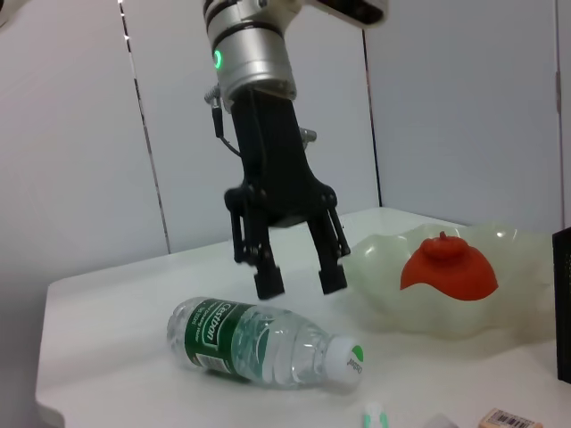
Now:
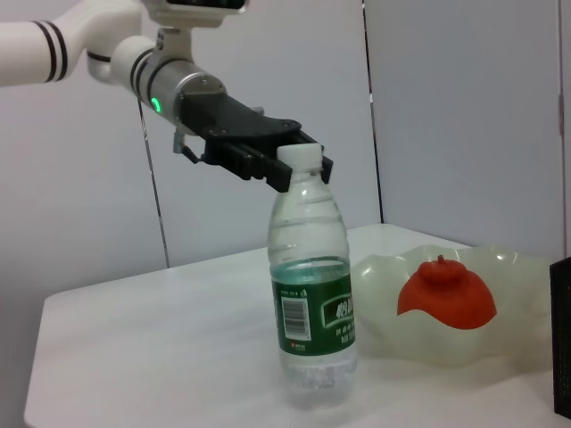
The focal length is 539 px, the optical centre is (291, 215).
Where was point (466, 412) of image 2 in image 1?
[471, 381]
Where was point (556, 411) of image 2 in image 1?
[559, 378]
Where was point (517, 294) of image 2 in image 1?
[517, 269]
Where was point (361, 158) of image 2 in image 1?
[359, 141]
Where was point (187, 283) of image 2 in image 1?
[189, 268]
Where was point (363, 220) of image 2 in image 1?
[361, 205]
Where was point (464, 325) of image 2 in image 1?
[467, 297]
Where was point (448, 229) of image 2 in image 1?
[447, 210]
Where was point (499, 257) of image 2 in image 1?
[499, 234]
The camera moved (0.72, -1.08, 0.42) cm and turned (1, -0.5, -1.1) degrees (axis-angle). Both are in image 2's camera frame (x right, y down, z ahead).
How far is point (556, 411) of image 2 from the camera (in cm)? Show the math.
Match in image 1: (559, 378)
Lens distortion: small
Corrected for the turn = (559, 378) rotated by (-1, 0.5, 1.1) degrees = (563, 394)
Parallax in y = 394 - 411 = -17 px
Pixels from centre = 394 - 215 = 179 px
Depth = (focal length · move down - pixels from centre · move ahead) / parallax = (539 · (-1.08) - 179 · 0.42) / (-17) = (-582.12 - 75.18) / (-17) = -657.3 / (-17) = 38.7 cm
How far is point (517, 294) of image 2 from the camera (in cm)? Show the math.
Match in image 1: (517, 269)
Lens distortion: small
Corrected for the turn = (517, 269) rotated by (-1, 0.5, 1.1) degrees = (522, 283)
Parallax in y = 283 - 294 = -11 px
Pixels from centre = 283 - 215 = 68 px
Depth = (focal length · move down - pixels from centre · move ahead) / parallax = (539 · (-1.08) - 68 · 0.42) / (-11) = (-582.12 - 28.56) / (-11) = -610.68 / (-11) = 55.5 cm
